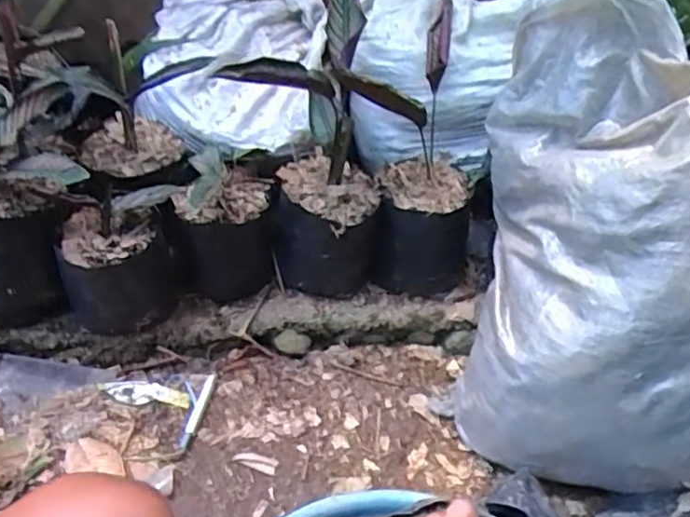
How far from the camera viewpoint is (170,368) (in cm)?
94.5

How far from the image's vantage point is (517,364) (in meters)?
0.77

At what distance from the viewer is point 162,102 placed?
1.01m

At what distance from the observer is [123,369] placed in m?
0.93

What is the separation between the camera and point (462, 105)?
997 millimetres

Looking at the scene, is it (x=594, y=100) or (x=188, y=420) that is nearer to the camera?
(x=594, y=100)

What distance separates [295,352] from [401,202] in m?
0.28

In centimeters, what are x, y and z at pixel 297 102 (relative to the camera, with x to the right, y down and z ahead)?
(-7.8, -25.8, 102.9)

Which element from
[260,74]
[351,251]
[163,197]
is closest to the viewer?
[260,74]

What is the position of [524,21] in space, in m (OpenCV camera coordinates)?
(0.236, -0.313, 0.836)

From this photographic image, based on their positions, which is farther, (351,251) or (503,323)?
(351,251)

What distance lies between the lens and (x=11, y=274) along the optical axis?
0.85m

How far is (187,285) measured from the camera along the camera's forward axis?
96.1 centimetres

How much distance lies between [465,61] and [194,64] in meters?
0.43

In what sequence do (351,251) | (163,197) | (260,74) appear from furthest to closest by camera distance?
(351,251) → (163,197) → (260,74)

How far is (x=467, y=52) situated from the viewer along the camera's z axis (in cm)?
101.8

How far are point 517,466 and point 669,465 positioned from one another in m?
0.17

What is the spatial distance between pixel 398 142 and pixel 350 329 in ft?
1.06

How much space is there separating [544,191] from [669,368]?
0.24m

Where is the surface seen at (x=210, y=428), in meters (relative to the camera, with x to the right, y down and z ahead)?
(-0.193, 0.243, 0.894)

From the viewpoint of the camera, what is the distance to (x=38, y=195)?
0.80m

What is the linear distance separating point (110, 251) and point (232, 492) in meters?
0.36

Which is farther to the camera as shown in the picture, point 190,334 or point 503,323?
point 190,334
